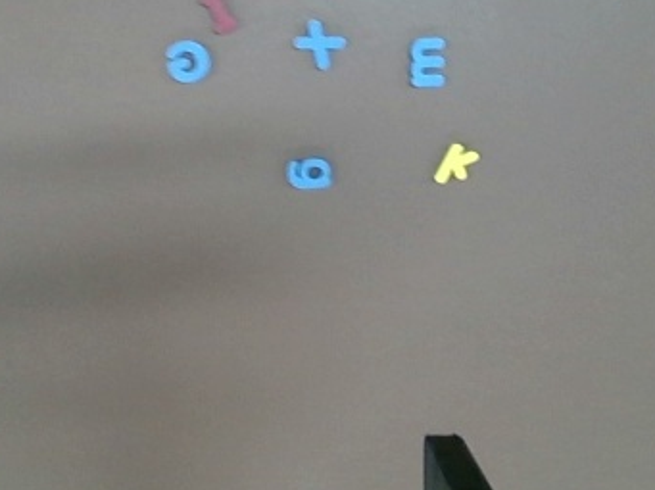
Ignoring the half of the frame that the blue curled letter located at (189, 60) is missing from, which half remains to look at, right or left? left
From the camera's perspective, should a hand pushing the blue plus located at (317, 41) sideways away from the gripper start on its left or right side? left
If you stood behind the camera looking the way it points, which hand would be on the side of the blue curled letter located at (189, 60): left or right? left
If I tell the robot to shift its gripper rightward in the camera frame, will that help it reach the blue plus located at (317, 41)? yes
